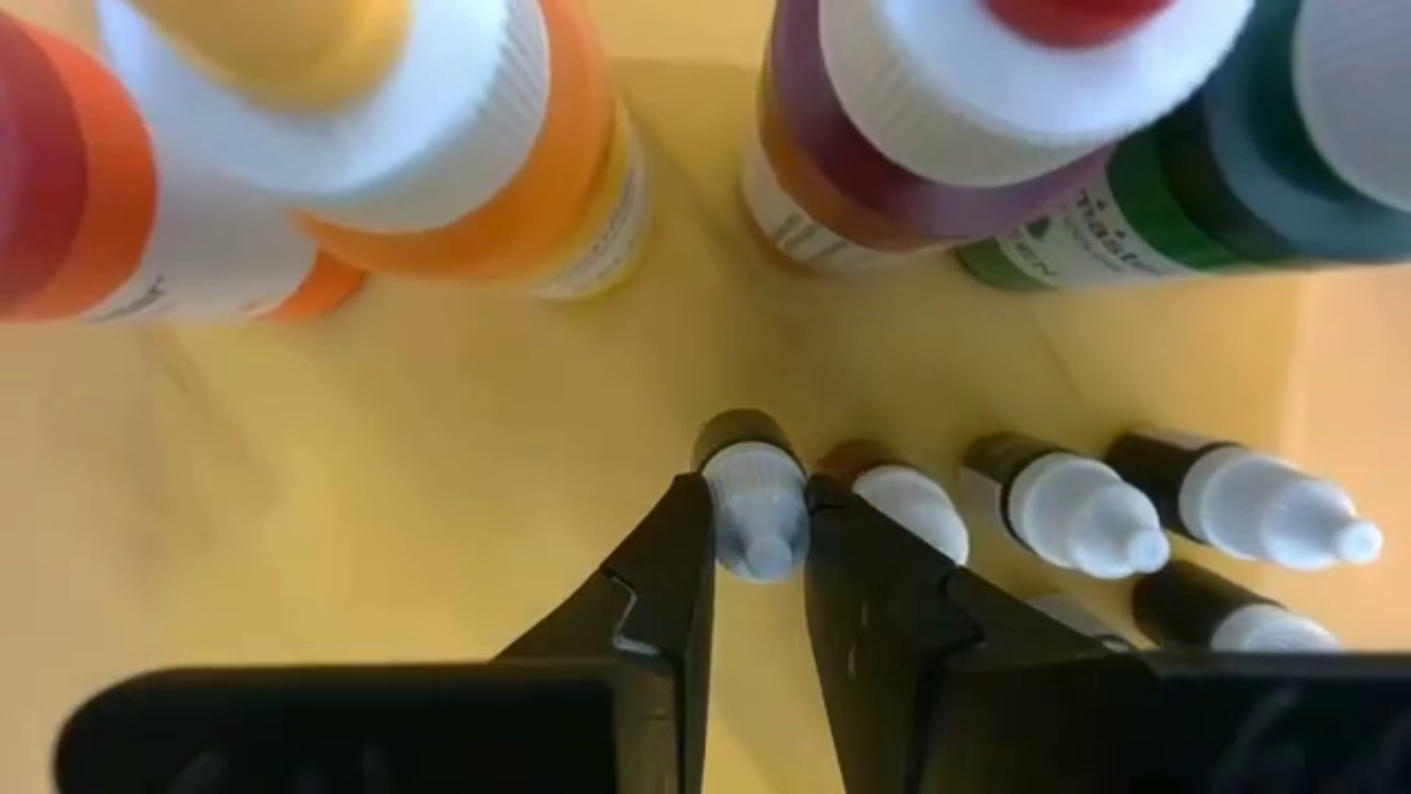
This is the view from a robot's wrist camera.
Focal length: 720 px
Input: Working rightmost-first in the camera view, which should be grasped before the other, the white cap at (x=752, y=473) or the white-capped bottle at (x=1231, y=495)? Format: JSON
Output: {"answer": "the white-capped bottle"}
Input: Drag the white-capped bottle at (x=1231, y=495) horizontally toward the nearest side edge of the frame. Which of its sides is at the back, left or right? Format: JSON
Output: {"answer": "left"}
